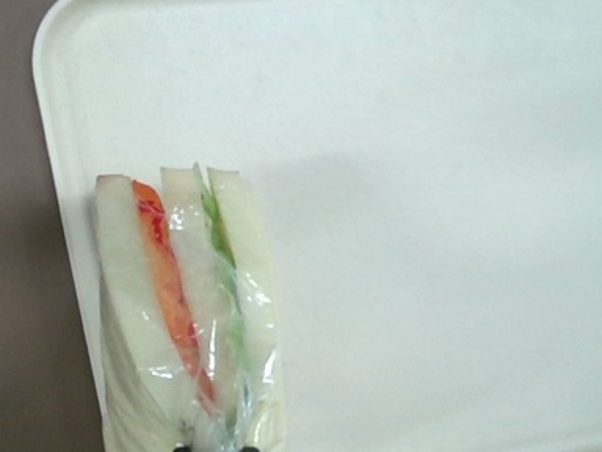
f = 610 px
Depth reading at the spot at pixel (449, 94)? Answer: 0.296 meters
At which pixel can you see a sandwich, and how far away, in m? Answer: (188, 325), 0.173 meters
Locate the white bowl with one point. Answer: no white bowl visible
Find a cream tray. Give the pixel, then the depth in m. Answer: (500, 200), 0.309 meters
